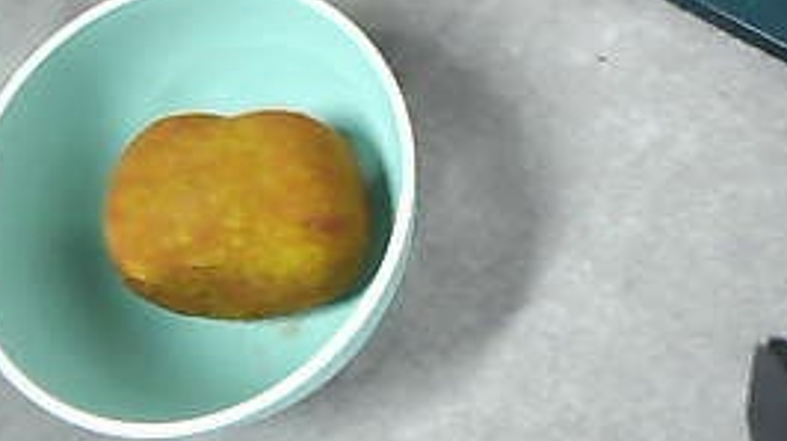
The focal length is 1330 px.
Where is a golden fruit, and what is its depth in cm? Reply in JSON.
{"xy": [238, 214], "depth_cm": 33.4}
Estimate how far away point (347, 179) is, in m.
0.346
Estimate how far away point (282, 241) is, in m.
0.333
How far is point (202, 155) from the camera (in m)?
0.343
